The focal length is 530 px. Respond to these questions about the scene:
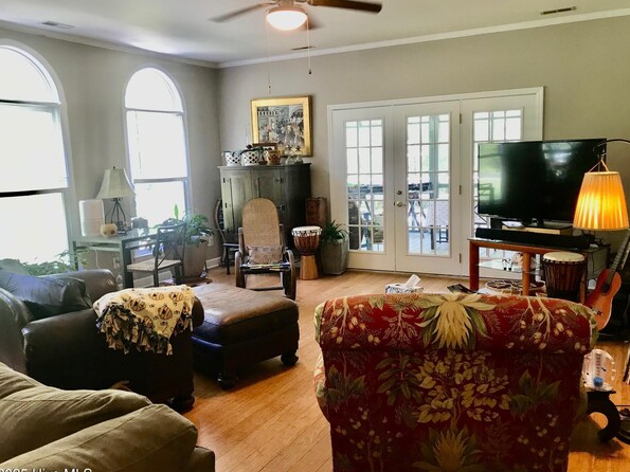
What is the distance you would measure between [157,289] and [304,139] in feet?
13.5

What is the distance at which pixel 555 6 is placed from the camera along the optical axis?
462cm

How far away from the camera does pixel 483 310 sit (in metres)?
1.69

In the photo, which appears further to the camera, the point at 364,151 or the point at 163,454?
the point at 364,151

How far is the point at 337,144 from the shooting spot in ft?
21.1

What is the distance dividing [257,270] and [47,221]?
6.92ft

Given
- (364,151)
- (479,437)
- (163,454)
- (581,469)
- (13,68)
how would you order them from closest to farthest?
(163,454) < (479,437) < (581,469) < (13,68) < (364,151)

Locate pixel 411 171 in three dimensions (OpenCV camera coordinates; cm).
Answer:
(109, -73, 603)

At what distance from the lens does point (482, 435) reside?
182cm

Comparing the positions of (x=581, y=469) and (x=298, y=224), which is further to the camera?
(x=298, y=224)

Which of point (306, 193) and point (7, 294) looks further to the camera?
point (306, 193)

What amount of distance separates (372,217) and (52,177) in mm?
3471

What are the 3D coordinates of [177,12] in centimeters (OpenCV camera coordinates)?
(-115, -187, 448)

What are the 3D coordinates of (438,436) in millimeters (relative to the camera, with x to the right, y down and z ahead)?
(435, 703, 1847)

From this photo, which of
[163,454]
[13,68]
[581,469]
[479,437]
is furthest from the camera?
[13,68]

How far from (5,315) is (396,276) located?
4.32m

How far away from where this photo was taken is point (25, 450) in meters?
1.20

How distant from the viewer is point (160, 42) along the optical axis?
5684 millimetres

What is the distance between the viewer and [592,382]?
2498mm

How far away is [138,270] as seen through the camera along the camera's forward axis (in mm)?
5159

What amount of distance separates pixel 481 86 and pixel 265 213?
8.52ft

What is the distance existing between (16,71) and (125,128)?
121 cm

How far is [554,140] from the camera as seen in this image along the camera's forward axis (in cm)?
483
